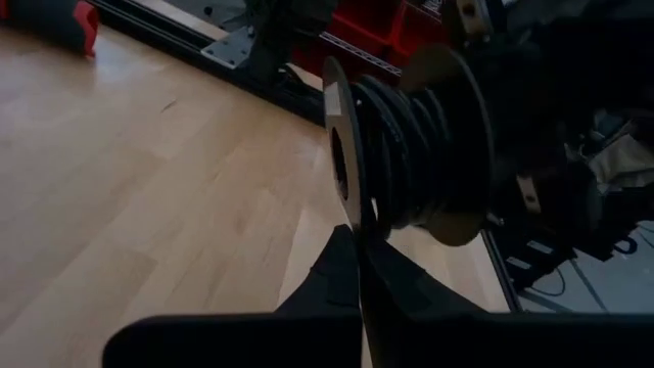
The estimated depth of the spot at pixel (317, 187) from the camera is fifteen inches.
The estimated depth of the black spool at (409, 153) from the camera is four inches.
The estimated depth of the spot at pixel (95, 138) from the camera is eleven inches.
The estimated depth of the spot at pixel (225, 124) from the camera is fifteen inches.
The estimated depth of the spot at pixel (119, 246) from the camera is nine inches.
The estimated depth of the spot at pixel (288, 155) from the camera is fifteen inches.
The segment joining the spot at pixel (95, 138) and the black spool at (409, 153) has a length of eleven inches.
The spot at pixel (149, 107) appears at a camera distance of fourteen inches.
